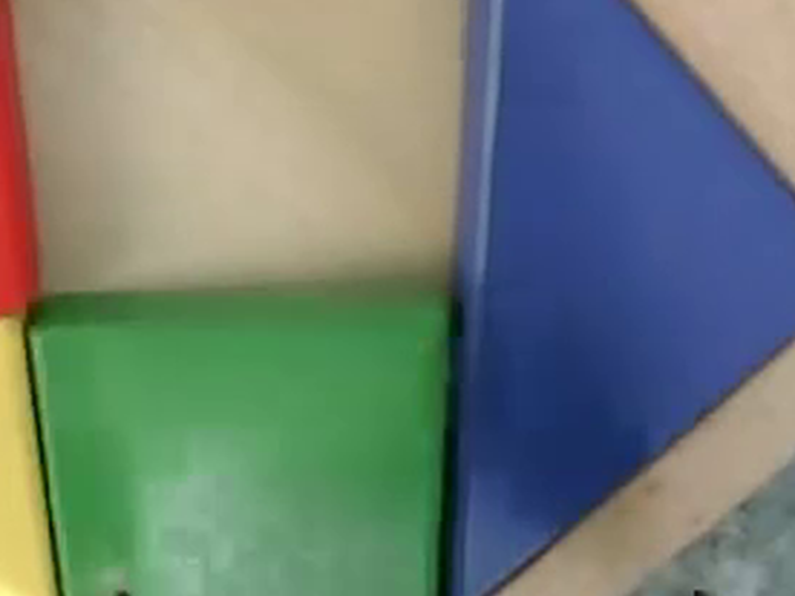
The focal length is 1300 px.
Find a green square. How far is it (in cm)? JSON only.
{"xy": [243, 444], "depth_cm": 11.7}
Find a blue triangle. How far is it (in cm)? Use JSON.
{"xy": [640, 260], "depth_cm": 11.4}
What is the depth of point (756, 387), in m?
0.12
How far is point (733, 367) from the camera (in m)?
0.12
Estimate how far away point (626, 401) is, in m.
0.12
